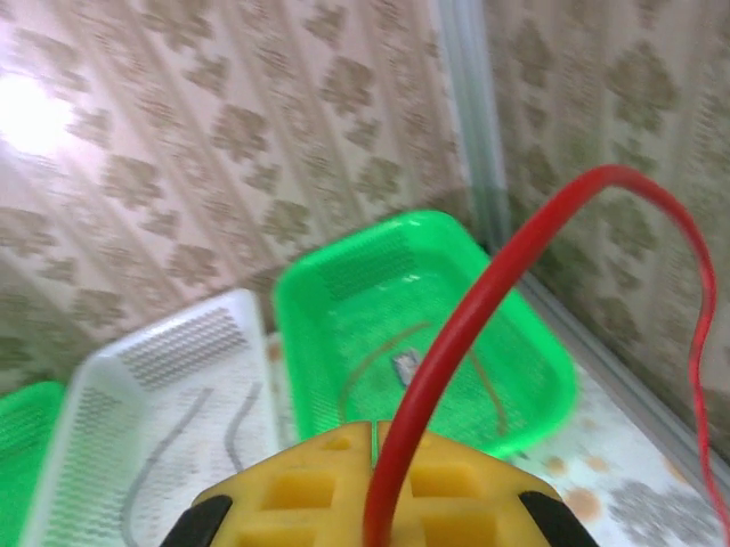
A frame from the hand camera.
Input: Which is farther out, the spot at pixel x=249, y=112 or the spot at pixel x=679, y=486? Use a full sentence.
Output: Of the spot at pixel x=249, y=112 and the spot at pixel x=679, y=486, the one farther from the camera is the spot at pixel x=249, y=112.
Input: Depth-wise, the spot at pixel x=348, y=512 or the spot at pixel x=48, y=318: which comes first? Use a full sentence.
Output: The spot at pixel x=348, y=512 and the spot at pixel x=48, y=318 differ in depth, and the closer of them is the spot at pixel x=348, y=512.
Input: Estimate the distance between the camera and the spot at pixel x=169, y=116. Answer in centimetres. Use a full sentence.
Output: The camera sees the spot at pixel x=169, y=116 at a depth of 49.7cm.
Input: How far does the camera sit from the spot at pixel x=624, y=324 (centimetres)? Use a full sentence.
Output: In this image, the depth of the spot at pixel x=624, y=324 is roughly 49.3cm.
Input: distance from the spot at pixel x=249, y=112 to the spot at pixel x=624, y=324 (centimetres)? Use a full sentence.
Output: The 3D distance between the spot at pixel x=249, y=112 and the spot at pixel x=624, y=324 comes to 49.2cm.
Input: Where along the depth axis is the spot at pixel x=146, y=197, counting from the camera (centimetres)? Use a full sentence.
Output: The range from the camera to the spot at pixel x=146, y=197 is 54.0cm.
Input: How far is the spot at pixel x=679, y=486 to the spot at pixel x=146, y=197 (centimetres)? Use a full sentence.
Output: The distance separating the spot at pixel x=679, y=486 and the spot at pixel x=146, y=197 is roughly 63.2cm.
